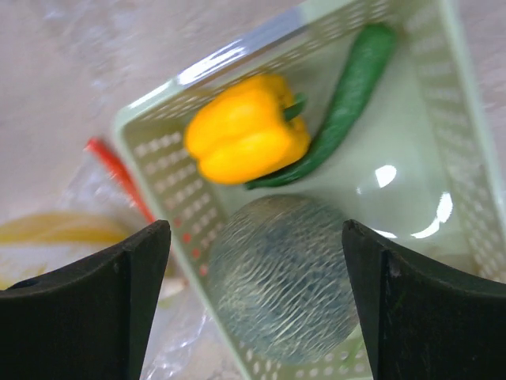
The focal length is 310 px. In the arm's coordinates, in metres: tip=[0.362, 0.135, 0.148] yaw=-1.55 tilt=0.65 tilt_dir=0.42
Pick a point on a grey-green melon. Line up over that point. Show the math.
Grey-green melon: at (280, 288)
Where the gripper would land: (295, 174)
Offset right in the image ≈ 0.008 m (measured in the arm's xy plane; from this camera angle, the point appears left of the landing spot)
Offset up in the image ≈ -0.043 m
Image right, in the arm's axes = (cos(yaw), sin(yaw)) = (cos(-1.55), sin(-1.55)) = (0.021, -1.000)
Image up, in the arm's axes = (-sin(yaw), cos(yaw)) = (1.000, 0.021)
Move = offset right × image right + offset up × image up = 0.008 × (0.021, -1.000) + (-0.043) × (1.000, 0.021) = (-0.043, -0.009) m
New position = tip + move = (0.362, 0.135) + (-0.043, -0.009) = (0.319, 0.126) m
Length of the move = √((-0.043)² + (-0.009)²) = 0.044 m
Already lined up (within 0.02 m)? 0.044 ≥ 0.02, so no
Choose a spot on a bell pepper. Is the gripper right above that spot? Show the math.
Bell pepper: at (243, 136)
Where the gripper would land: (295, 174)
Offset right in the image ≈ -0.028 m
Offset up in the image ≈ 0.035 m
Image right, in the arm's axes = (cos(yaw), sin(yaw)) = (cos(-1.55), sin(-1.55)) = (0.021, -1.000)
Image up, in the arm's axes = (-sin(yaw), cos(yaw)) = (1.000, 0.021)
Move = offset right × image right + offset up × image up = -0.028 × (0.021, -1.000) + 0.035 × (1.000, 0.021) = (0.034, 0.029) m
New position = tip + move = (0.362, 0.135) + (0.034, 0.029) = (0.396, 0.164) m
Length of the move = √(0.034² + 0.029²) = 0.045 m
Lined up (within 0.02 m)? 0.045 ≥ 0.02, so no
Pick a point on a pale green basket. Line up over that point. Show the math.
Pale green basket: at (413, 172)
Where the gripper would land: (295, 174)
Offset right in the image ≈ 0.091 m
Offset up in the image ≈ 0.002 m
Image right, in the arm's axes = (cos(yaw), sin(yaw)) = (cos(-1.55), sin(-1.55)) = (0.021, -1.000)
Image up, in the arm's axes = (-sin(yaw), cos(yaw)) = (1.000, 0.021)
Move = offset right × image right + offset up × image up = 0.091 × (0.021, -1.000) + 0.002 × (1.000, 0.021) = (0.004, -0.091) m
New position = tip + move = (0.362, 0.135) + (0.004, -0.091) = (0.366, 0.044) m
Length of the move = √(0.004² + (-0.091)²) = 0.091 m
Already lined up (within 0.02 m)? 0.091 ≥ 0.02, so no
